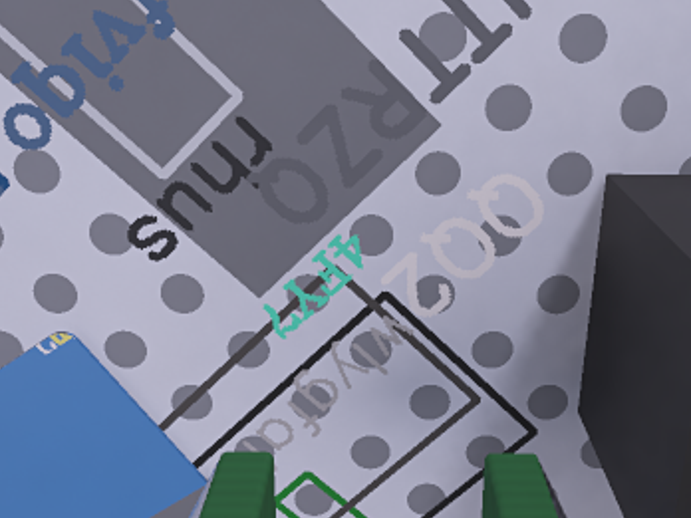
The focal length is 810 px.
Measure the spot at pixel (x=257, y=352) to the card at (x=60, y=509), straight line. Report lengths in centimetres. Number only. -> 4.9
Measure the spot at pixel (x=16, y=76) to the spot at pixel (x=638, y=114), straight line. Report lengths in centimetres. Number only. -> 9.4
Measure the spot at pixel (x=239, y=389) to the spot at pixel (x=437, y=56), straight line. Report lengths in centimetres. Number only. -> 6.6
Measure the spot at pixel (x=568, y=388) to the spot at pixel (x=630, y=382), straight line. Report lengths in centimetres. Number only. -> 2.7
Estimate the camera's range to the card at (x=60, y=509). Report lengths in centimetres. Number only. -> 15.2
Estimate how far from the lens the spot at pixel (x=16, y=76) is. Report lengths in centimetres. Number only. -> 12.3
